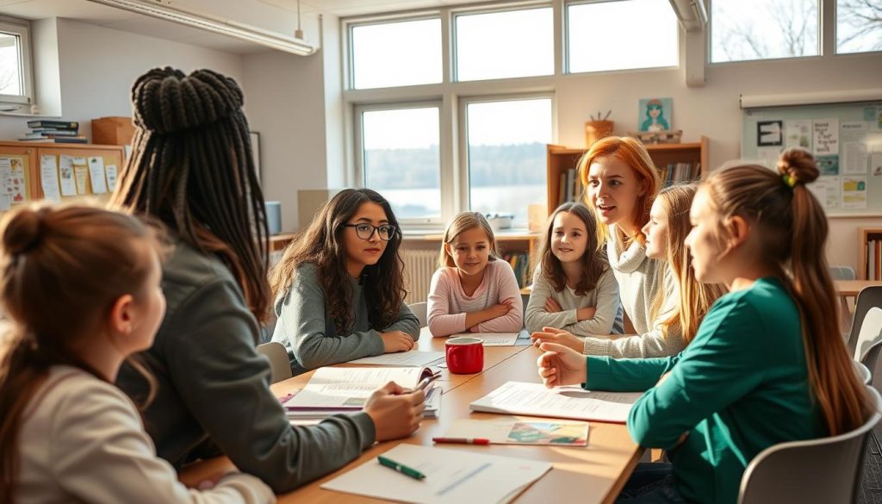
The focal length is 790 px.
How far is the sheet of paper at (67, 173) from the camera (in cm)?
493.4
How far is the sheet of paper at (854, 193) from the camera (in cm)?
534.0
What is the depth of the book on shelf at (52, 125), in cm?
490.2
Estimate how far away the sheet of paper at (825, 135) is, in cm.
536.3
